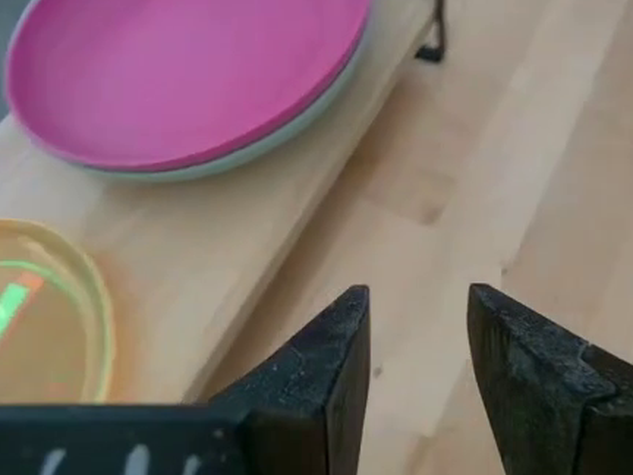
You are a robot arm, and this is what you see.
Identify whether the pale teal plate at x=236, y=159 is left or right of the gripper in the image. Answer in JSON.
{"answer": "left"}
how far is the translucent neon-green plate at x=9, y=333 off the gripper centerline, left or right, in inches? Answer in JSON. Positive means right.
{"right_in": -6.9}
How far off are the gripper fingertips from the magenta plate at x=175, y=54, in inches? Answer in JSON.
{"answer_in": 8.7}
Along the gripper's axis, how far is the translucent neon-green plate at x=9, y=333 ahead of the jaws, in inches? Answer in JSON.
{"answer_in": 3.4}
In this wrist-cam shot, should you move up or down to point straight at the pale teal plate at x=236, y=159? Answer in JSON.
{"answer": "up"}
